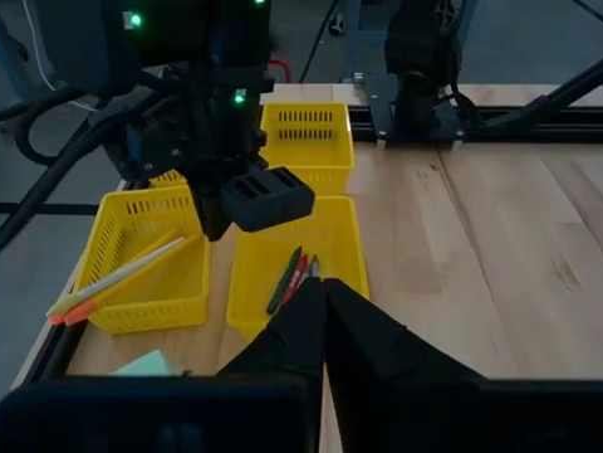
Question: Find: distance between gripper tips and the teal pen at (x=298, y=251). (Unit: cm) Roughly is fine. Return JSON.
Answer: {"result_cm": 32}

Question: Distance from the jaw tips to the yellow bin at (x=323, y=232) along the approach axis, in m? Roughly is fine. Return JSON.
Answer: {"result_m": 0.31}

